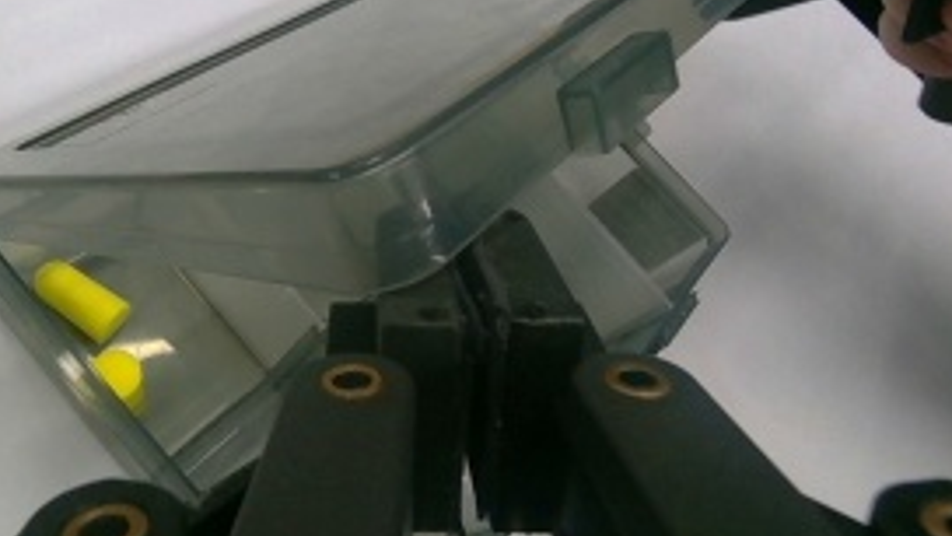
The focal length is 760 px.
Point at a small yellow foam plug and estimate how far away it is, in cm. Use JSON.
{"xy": [85, 303], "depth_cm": 19.4}
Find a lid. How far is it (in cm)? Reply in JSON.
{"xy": [320, 159], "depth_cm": 8.9}
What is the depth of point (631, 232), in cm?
26.6
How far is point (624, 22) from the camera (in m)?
0.113
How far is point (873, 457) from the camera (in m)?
0.300
